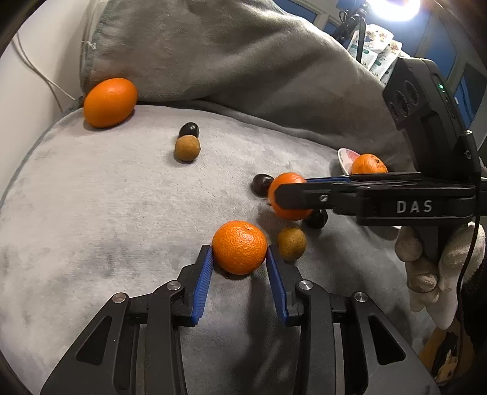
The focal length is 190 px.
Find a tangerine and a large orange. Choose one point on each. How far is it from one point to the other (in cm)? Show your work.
Tangerine: pixel (286, 177), depth: about 14.8 cm
Large orange: pixel (239, 244), depth: about 10.9 cm
Difference in the image plane: about 5.9 cm
Depth difference = 14.8 - 10.9 = 3.9 cm
Total distance = sqrt(difference in the image plane^2 + depth difference^2) = sqrt(5.9^2 + 3.9^2) = 7.1 cm
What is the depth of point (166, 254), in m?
0.117
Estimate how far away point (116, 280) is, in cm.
9.1
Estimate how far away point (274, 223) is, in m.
0.166
